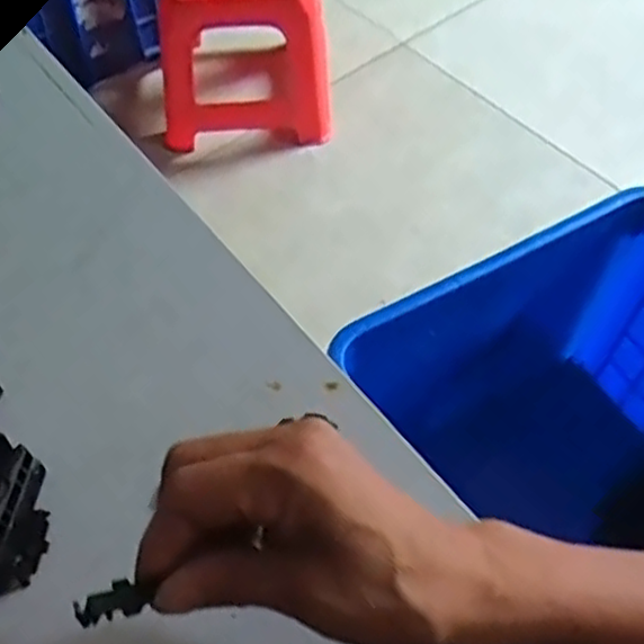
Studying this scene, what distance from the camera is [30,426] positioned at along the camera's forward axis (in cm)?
37.9

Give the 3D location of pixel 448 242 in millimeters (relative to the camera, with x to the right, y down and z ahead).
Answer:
(193, -119, 1234)

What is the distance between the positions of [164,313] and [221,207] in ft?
2.680

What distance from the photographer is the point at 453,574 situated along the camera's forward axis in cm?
24.9

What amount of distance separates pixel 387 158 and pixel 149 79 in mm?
470

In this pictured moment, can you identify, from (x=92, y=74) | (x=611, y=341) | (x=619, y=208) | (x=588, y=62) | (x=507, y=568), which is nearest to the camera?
(x=507, y=568)

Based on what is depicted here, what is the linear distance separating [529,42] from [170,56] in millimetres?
858

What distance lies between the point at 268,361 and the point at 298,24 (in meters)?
0.937

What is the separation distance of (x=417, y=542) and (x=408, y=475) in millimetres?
122

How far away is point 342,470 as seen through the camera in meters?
0.243

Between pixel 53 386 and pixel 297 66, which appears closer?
pixel 53 386

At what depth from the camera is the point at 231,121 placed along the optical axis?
1344 millimetres

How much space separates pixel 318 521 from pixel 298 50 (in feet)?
3.689

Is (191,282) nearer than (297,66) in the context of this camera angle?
Yes

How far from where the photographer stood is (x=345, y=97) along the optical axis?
1.385 metres

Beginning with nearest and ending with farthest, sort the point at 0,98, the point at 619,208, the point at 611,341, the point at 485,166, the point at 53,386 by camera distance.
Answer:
the point at 53,386, the point at 0,98, the point at 619,208, the point at 611,341, the point at 485,166

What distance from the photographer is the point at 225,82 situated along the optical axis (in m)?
1.465

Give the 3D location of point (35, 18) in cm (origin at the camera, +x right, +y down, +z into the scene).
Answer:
(-47.7, -50.0, 131.6)

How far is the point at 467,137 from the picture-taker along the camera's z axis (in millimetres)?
1318

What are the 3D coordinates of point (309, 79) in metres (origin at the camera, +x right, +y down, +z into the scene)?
(-0.024, -0.383, 1.290)

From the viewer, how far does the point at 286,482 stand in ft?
0.766

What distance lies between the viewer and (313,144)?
4.468 ft

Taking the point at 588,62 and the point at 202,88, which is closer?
the point at 202,88
